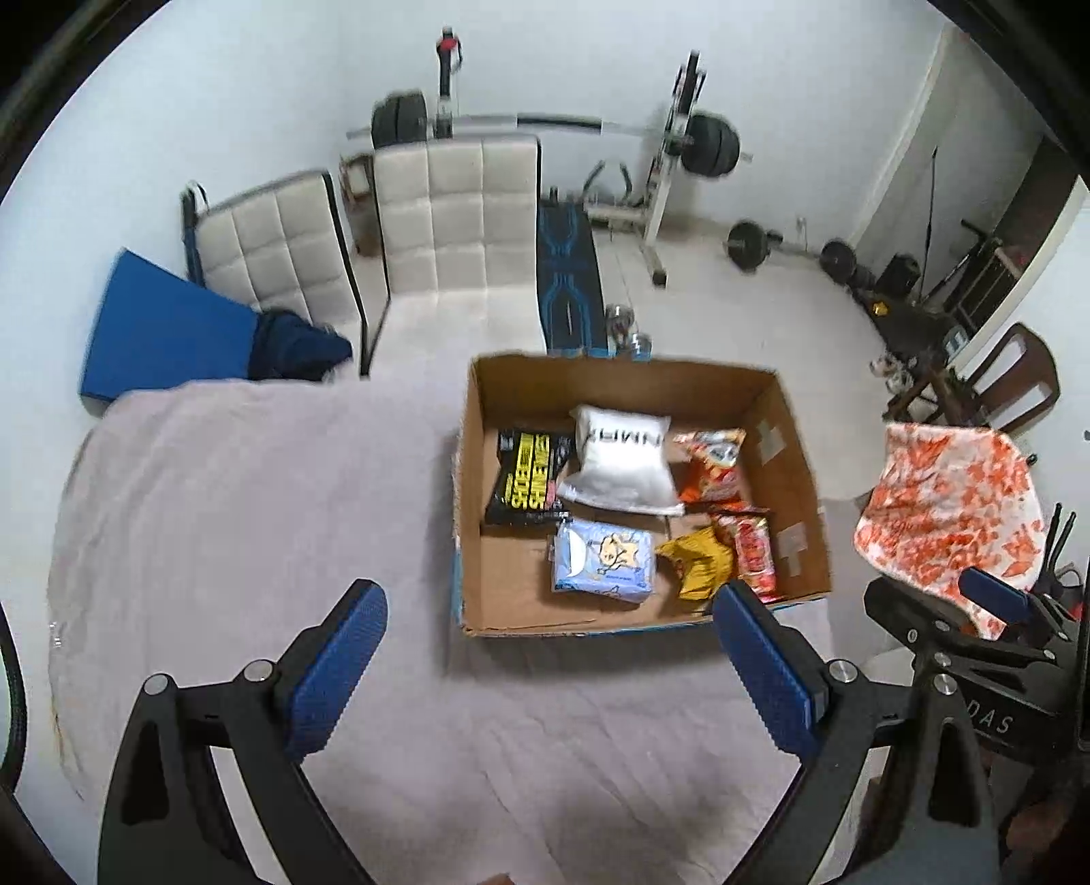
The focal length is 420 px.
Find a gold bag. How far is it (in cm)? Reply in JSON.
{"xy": [699, 559], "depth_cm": 38.1}
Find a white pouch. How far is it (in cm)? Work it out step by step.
Location: (624, 463)
Opposite edges: (619, 511), (635, 413)
Span in pixels = √((635 − 619)² + (511 − 413)²) = 99 px
Real span ≈ 10.5 cm
Depth = focal length × real span ÷ span in pixels = 420 × 10.5 ÷ 99 = 44.5 cm
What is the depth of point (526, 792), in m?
0.311
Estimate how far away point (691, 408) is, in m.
0.483
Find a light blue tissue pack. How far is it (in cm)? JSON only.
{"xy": [603, 562], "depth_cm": 38.7}
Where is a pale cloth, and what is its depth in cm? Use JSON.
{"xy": [239, 511], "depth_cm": 40.7}
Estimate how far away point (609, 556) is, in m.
0.391
